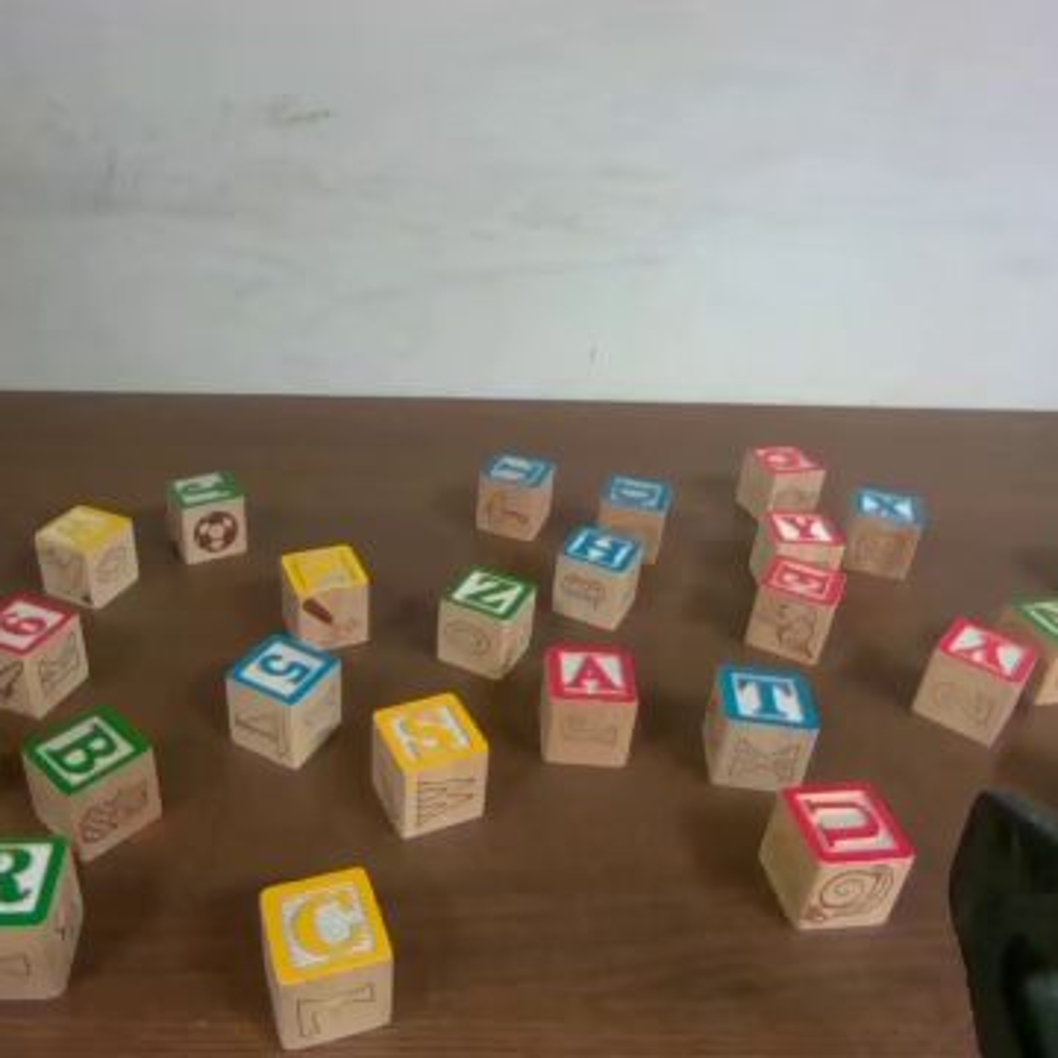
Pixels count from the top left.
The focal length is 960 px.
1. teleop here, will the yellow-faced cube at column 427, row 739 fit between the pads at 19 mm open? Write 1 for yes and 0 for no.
0
